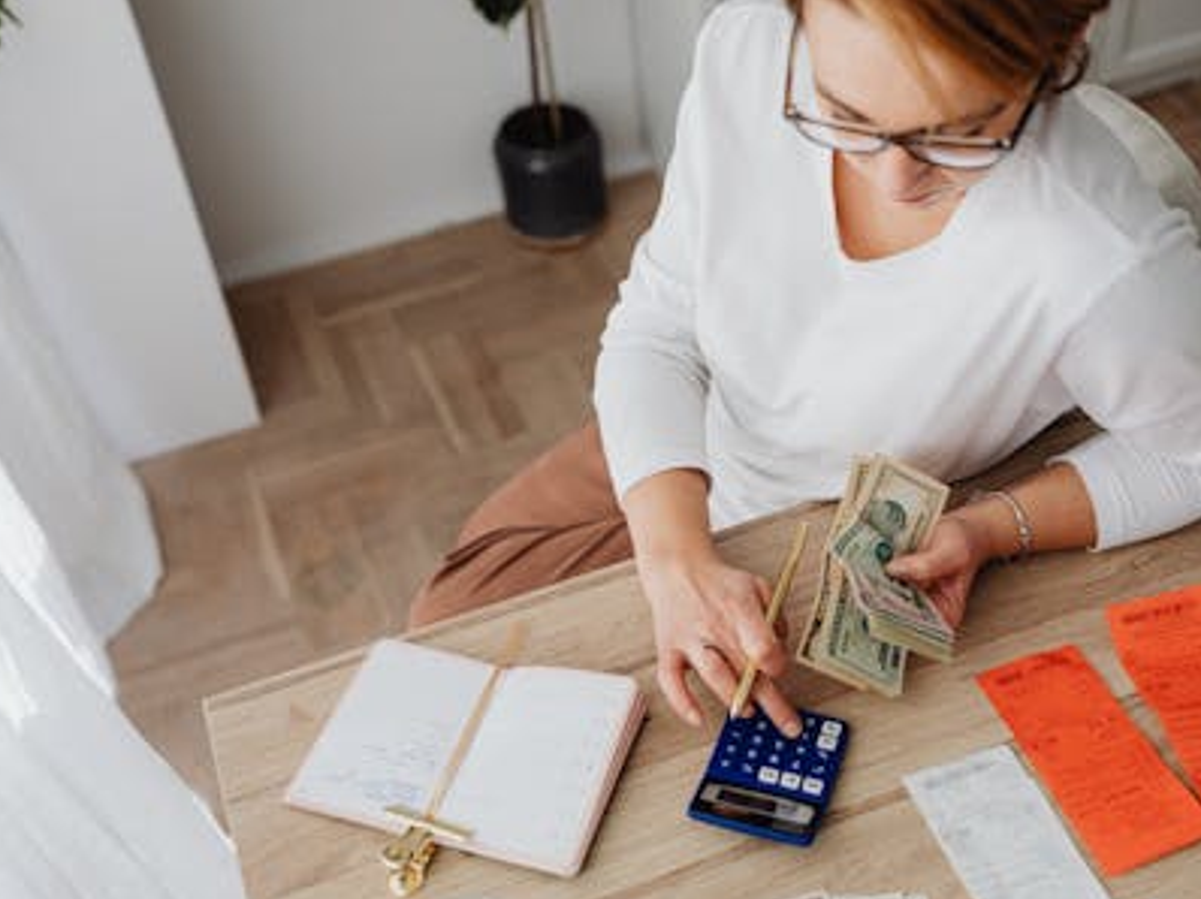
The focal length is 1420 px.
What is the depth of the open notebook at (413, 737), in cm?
124.0
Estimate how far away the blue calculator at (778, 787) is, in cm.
120.6
